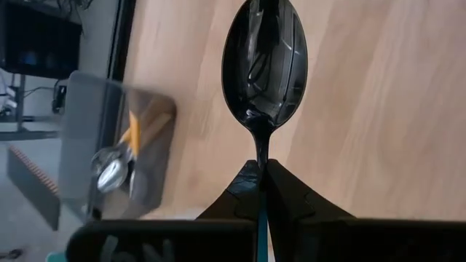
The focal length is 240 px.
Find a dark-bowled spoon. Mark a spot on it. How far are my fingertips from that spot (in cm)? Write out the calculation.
Where the fingertips would meet: at (256, 174), depth ~ 11.0 cm
Dark-bowled spoon: at (264, 68), depth ~ 10.9 cm
Ahead = object depth - fingertip depth = 10.9 - 11.0 = -0.1 cm
Right of the fingertips ~ 0.4 cm
Down from the fingertips ~ -4.9 cm
Straight-line distance = sqrt(ahead**2 + right**2 + down**2) = sqrt((-0.1)**2 + 0.4**2 + (-4.9)**2) = 4.9 cm
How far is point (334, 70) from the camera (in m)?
0.22
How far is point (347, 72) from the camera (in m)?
0.21
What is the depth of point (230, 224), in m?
0.04
